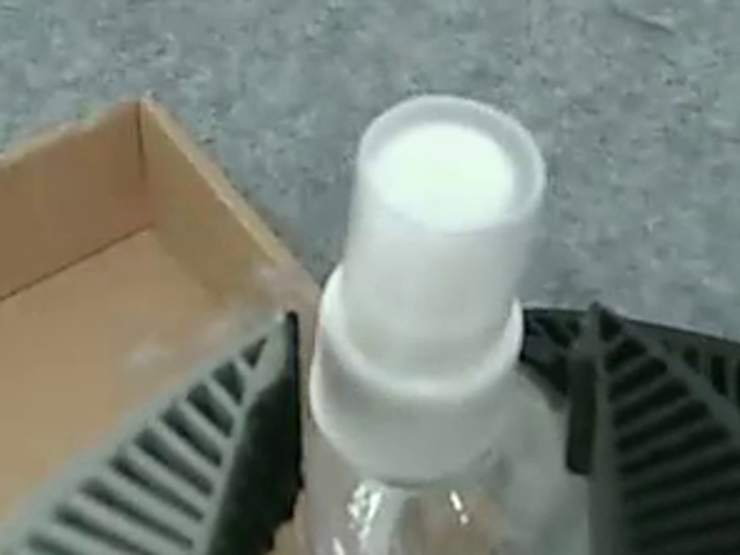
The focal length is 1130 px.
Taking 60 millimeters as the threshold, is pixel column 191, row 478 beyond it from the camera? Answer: yep
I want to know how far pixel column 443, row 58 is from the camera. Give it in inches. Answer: 15.7 inches
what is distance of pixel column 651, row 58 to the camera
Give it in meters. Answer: 0.400 meters
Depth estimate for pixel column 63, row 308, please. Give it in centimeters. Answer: 32.9 centimeters
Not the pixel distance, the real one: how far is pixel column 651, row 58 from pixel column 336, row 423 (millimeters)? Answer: 298 millimeters
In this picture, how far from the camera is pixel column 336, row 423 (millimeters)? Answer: 139 millimeters
